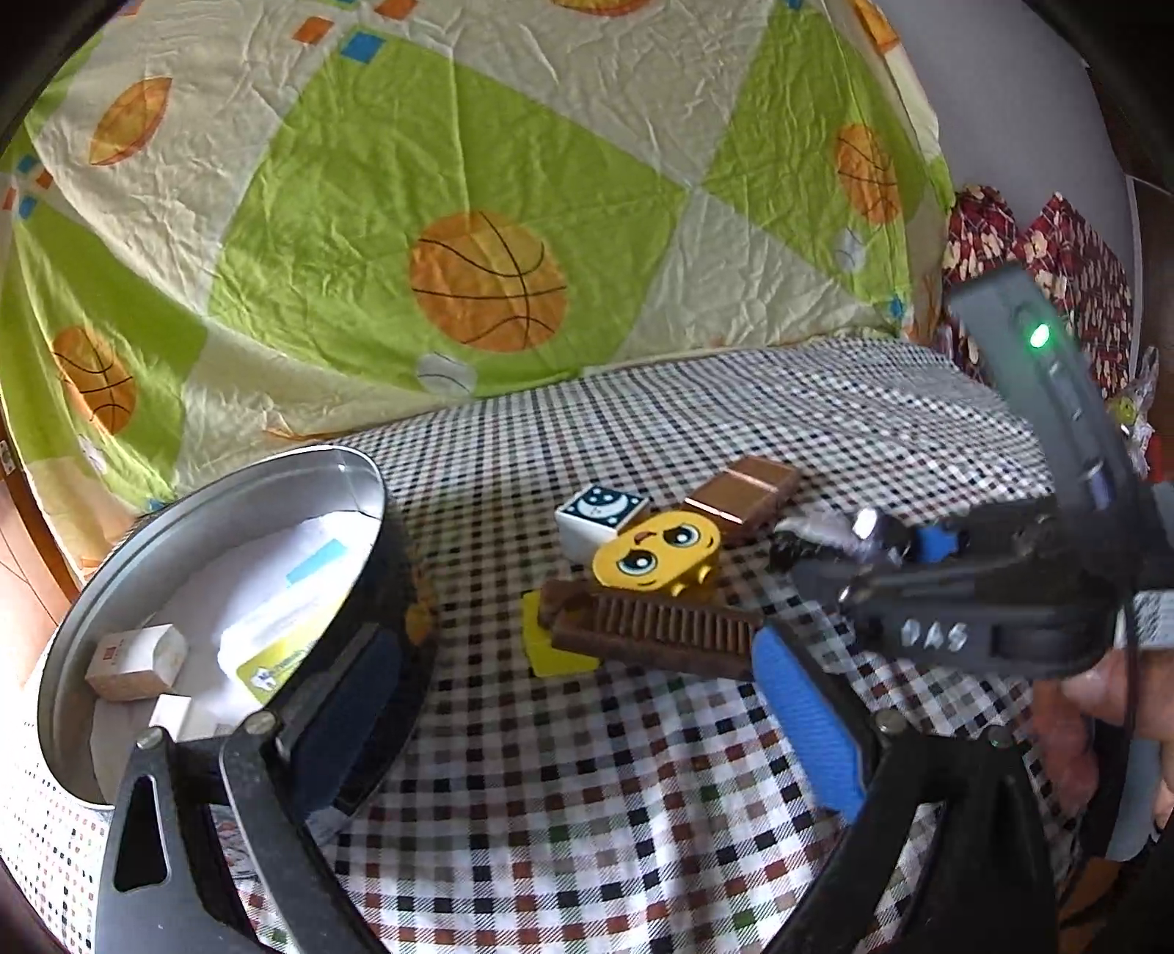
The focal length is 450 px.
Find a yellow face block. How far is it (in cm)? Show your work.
Position in the image: (670, 555)
Edges: (603, 544), (714, 556)
Span in the image = sqrt((714 - 603)^2 + (556 - 544)^2) = 112 px
Actual span: about 5.0 cm
Depth = focal length * actual span / span in the image = 450 * 5.0 / 112 = 20.1 cm
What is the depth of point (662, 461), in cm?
32.5
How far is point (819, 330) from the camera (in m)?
0.517
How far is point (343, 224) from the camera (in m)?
0.331
